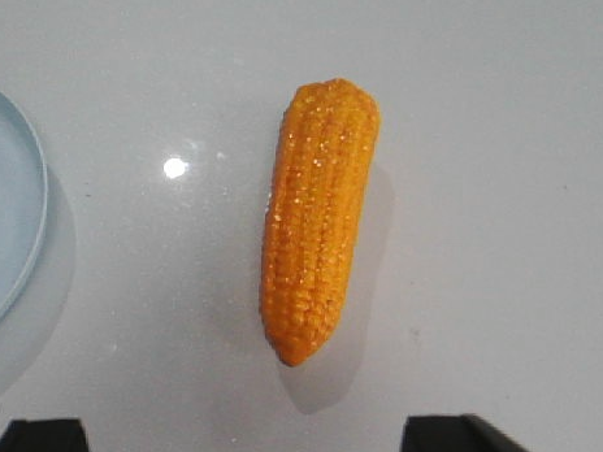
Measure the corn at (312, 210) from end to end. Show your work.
True span ~ 13.4 cm
Opposite edges: (283, 361), (339, 80)
Span in pixels = sqrt((339 - 283)**2 + (361 - 80)**2) = 287 px
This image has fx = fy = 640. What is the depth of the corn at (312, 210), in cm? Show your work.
Depth = focal length * true span / span in pixels = 640 * 13.4 / 287 = 29.9 cm
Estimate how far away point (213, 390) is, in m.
0.299
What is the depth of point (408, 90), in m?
0.343
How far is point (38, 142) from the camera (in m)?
0.335
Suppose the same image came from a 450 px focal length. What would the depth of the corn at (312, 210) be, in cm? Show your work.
Depth = focal length * true span / span in pixels = 450 * 13.4 / 287 = 21.0 cm
